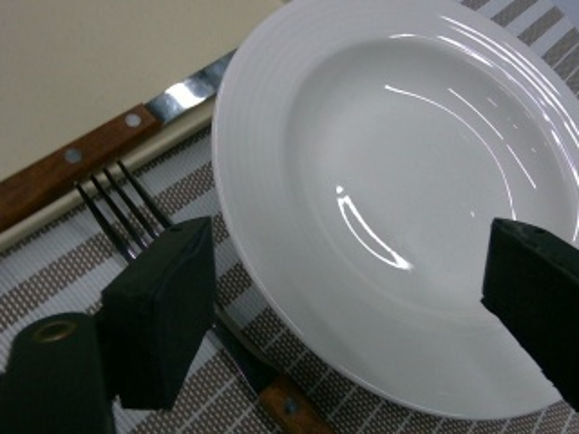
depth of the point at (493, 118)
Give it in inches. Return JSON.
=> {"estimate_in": 8.5}
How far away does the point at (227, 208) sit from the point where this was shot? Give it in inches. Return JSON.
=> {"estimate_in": 5.5}
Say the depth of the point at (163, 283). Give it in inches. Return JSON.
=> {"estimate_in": 2.8}
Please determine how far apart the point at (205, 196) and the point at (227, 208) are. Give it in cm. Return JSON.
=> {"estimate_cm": 4.0}
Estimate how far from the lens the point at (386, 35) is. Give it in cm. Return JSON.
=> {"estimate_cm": 20.0}
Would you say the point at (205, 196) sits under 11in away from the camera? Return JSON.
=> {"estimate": true}
